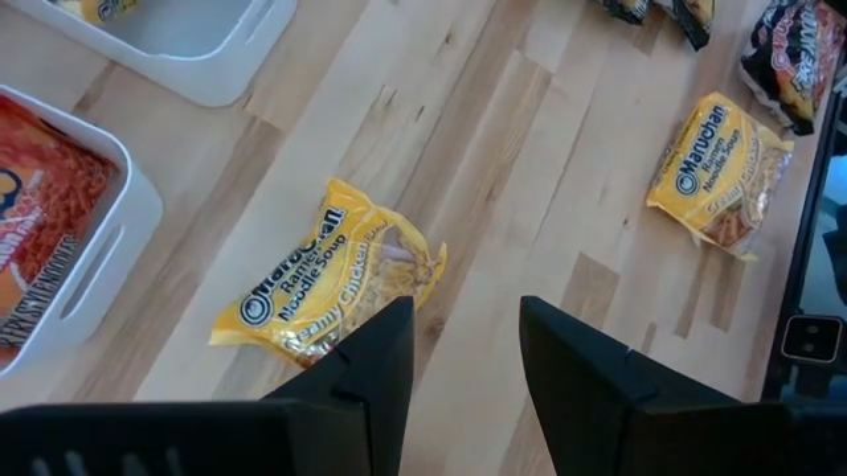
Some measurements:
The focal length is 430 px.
Q: Along the gripper's pointing direction, how far is the fingertip plane from the yellow packet at column 331, row 277?
(1) 0.170 m
(2) 0.050 m
(3) 0.092 m
A: 1
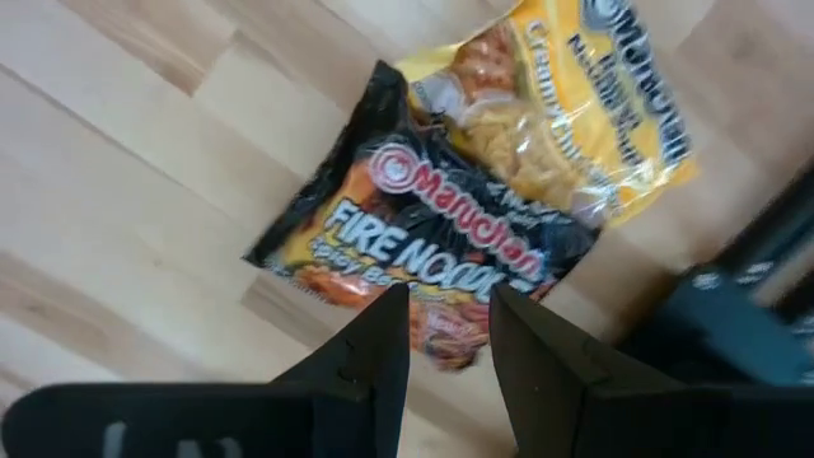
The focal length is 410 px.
Q: Along the gripper's pointing direction, how far is the fingertip plane from the black packet at column 420, row 242?
(1) 0.082 m
(2) 0.118 m
A: 1
